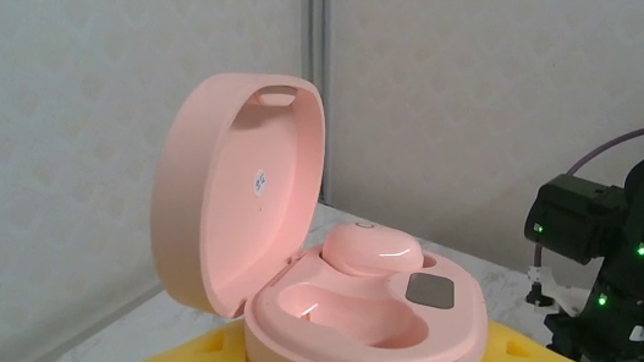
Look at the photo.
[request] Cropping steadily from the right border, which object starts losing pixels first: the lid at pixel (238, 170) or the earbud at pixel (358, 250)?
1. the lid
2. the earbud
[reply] 2
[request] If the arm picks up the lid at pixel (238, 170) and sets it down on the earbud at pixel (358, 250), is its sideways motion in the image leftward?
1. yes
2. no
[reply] 2
